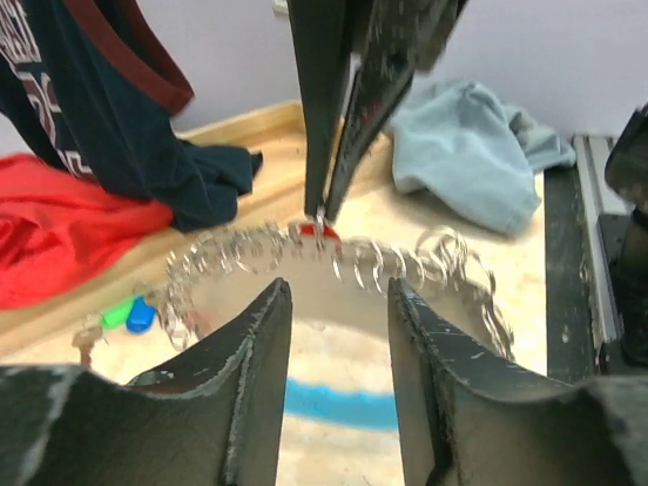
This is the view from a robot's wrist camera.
**Which direction, right or left, would the blue tag at (139,323) travel in this view if relocated farther from the gripper on the same side?**
left

**Would turning the camera right reduce the error in centring the blue tag at (139,323)?**
no

